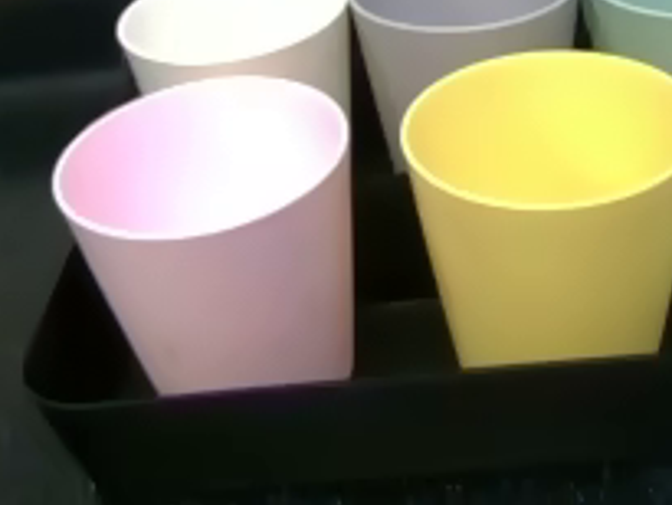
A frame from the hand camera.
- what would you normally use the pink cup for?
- it's normally used for holding drinks.
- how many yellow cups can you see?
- just one
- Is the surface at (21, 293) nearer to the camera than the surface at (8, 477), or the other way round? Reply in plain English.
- Checking the surface at (8, 477) against the surface at (21, 293), the one with less depth is the surface at (8, 477).
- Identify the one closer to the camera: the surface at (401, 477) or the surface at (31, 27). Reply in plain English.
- Of the surface at (31, 27) and the surface at (401, 477), the one nearer the lens is the surface at (401, 477).
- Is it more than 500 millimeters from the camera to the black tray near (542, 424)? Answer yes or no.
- No.
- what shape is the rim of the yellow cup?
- round
